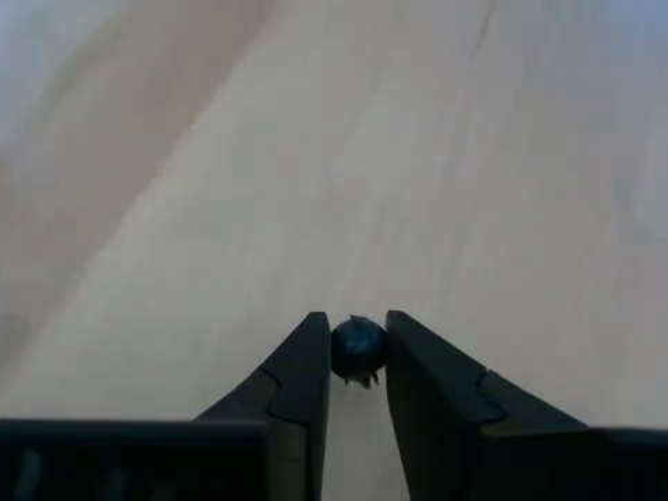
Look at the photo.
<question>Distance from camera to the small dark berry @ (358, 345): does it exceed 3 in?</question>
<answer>yes</answer>
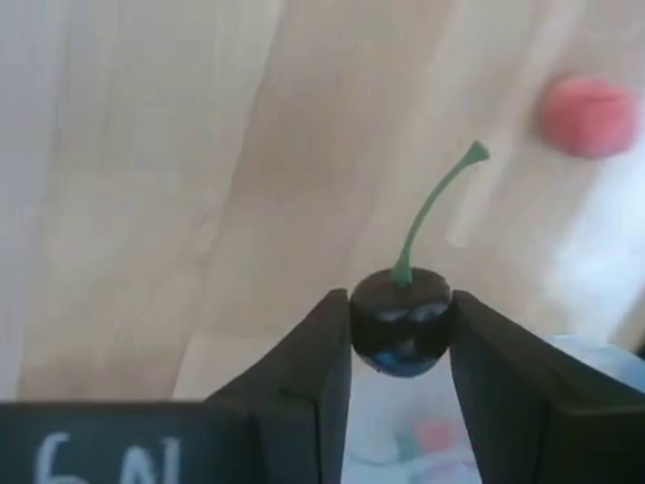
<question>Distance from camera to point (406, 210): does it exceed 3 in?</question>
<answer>yes</answer>
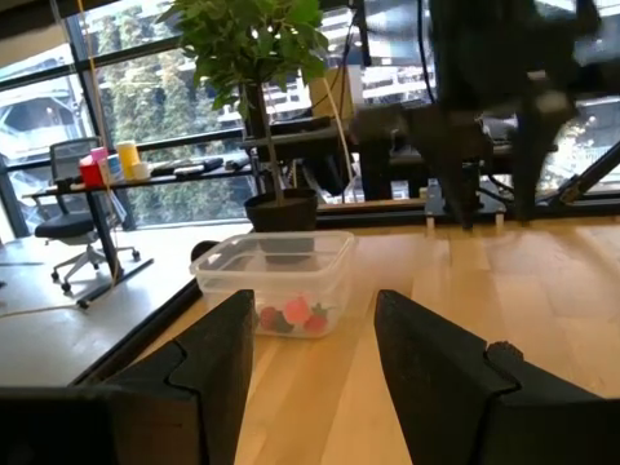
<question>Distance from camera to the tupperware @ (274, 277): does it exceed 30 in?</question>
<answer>no</answer>
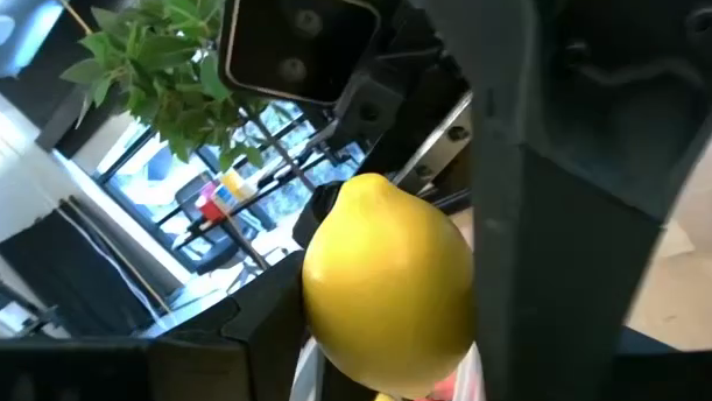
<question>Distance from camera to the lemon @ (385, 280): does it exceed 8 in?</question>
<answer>no</answer>
